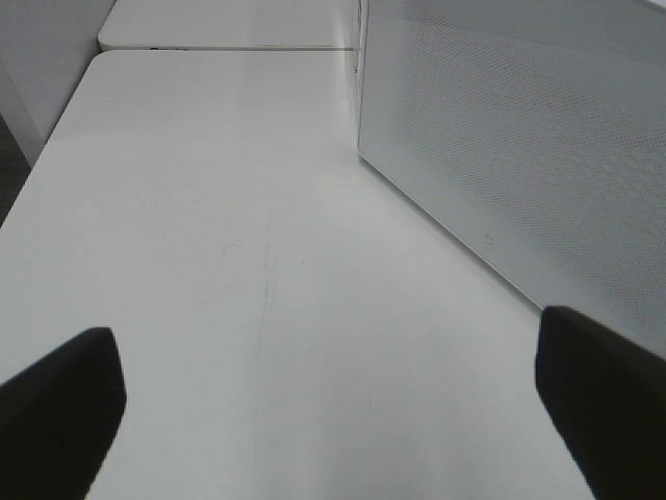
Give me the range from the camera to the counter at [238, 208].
The counter at [238, 208] has a depth from the camera of 51.0 centimeters.
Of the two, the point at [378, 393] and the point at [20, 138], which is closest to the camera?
Of the point at [378, 393] and the point at [20, 138], the shallower in depth is the point at [378, 393].
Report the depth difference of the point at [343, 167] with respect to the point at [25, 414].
Along the optical axis, the point at [343, 167] is offset behind the point at [25, 414] by 46.8 centimeters.
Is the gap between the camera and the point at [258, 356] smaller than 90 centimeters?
Yes
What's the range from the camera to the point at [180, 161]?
The point at [180, 161] sits 55.8 centimeters from the camera.
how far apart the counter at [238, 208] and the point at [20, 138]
From the counter at [238, 208] to the point at [20, 138] it is 27.8 centimeters.
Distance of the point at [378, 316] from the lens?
The camera sees the point at [378, 316] at a depth of 42.7 centimeters.
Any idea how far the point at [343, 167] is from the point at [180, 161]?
Measured point to point, the point at [343, 167] and the point at [180, 161] are 17.7 centimeters apart.
